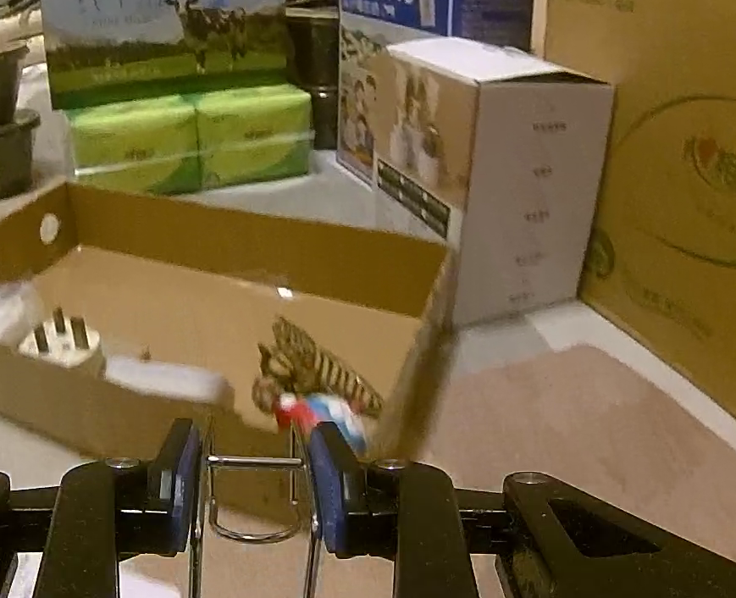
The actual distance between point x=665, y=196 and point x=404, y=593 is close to 0.425 m.
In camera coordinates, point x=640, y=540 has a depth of 0.075 m.
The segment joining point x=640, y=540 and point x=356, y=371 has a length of 0.343 m.
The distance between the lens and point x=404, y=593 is 0.065 m.
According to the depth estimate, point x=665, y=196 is 0.418 m from the camera.
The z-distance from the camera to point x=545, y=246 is 0.473 m.
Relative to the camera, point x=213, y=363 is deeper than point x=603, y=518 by 0.328 m.
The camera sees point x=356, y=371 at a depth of 0.415 m.
